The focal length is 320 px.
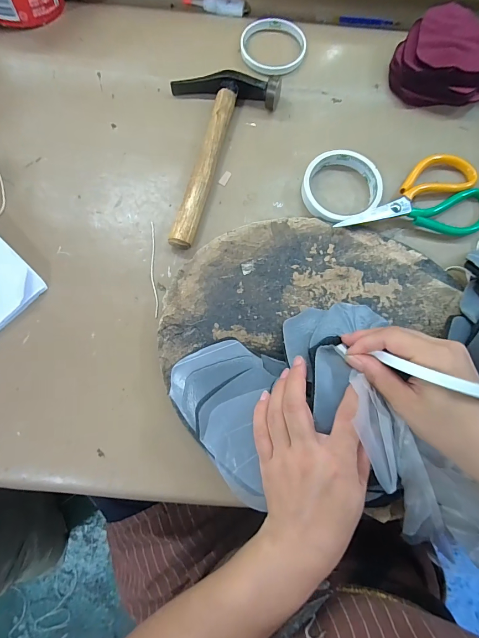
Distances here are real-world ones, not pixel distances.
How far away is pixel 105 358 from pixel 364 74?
46.5cm

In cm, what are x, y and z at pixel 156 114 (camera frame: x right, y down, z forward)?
(-10.3, -25.4, 39.9)

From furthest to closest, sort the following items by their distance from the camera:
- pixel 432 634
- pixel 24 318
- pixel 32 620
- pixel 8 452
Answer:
pixel 32 620, pixel 24 318, pixel 8 452, pixel 432 634

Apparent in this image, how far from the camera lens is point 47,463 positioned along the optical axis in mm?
307

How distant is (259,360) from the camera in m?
0.309

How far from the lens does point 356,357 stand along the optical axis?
27.6 centimetres

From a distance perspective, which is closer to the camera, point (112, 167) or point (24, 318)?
point (24, 318)

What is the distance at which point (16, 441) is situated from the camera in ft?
1.029

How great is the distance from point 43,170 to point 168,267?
0.631 feet

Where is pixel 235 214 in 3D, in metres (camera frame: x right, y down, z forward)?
(-0.005, -0.122, 0.373)

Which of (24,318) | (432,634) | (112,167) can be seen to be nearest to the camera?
(432,634)

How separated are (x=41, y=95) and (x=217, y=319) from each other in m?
0.359

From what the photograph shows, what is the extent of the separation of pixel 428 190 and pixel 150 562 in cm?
52.5

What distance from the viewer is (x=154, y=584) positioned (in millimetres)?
361

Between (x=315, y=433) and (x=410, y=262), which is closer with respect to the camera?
(x=315, y=433)

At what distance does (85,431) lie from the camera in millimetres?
317

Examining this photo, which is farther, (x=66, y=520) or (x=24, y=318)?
(x=66, y=520)

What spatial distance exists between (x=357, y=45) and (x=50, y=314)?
1.653 feet

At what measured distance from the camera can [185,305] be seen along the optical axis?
336 millimetres

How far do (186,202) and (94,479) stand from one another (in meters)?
0.296

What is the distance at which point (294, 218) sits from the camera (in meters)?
0.359

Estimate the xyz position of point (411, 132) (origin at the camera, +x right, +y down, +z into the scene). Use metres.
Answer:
(0.213, -0.231, 0.398)

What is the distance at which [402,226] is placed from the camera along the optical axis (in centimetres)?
37.4
